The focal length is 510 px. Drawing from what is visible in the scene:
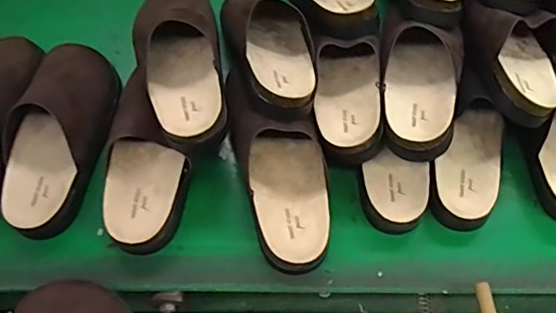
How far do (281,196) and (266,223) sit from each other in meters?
0.044

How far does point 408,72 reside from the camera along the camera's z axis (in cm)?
64.9

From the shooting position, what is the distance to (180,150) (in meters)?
0.626

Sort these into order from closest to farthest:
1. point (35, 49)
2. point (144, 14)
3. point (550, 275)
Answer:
point (550, 275), point (144, 14), point (35, 49)

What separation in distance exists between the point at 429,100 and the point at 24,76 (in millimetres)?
550

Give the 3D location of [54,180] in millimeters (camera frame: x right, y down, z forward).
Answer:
(-274, 29, 642)

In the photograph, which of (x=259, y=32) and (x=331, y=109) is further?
(x=259, y=32)

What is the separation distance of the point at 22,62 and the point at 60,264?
0.306 m

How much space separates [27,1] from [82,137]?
1.079 feet

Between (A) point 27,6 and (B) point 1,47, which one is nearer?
(B) point 1,47

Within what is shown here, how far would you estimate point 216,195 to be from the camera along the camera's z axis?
66.0 centimetres

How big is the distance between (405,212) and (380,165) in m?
0.079

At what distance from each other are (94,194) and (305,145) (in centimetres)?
26.6

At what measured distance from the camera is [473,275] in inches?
23.57

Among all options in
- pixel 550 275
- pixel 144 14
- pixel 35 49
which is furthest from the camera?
pixel 35 49

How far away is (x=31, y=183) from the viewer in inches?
25.04

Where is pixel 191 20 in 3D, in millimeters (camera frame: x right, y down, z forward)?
(-103, -164, 623)

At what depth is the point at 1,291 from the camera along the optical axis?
0.621 m

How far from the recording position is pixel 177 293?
59.5 cm

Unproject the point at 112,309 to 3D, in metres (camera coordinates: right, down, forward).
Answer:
(-0.164, 0.153, 0.515)

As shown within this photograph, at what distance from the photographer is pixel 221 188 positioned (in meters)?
0.666

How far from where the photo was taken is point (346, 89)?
2.176 feet
